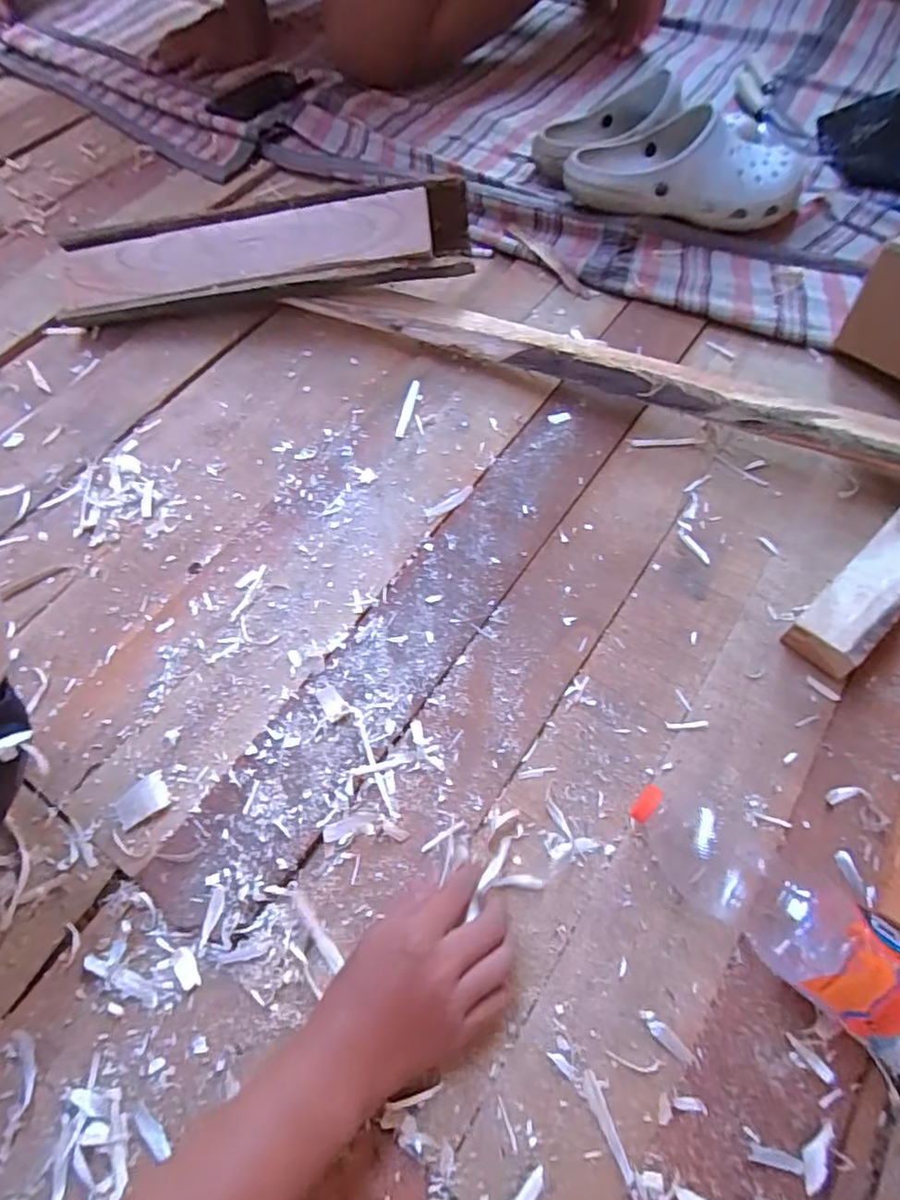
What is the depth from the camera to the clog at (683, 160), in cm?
65.9
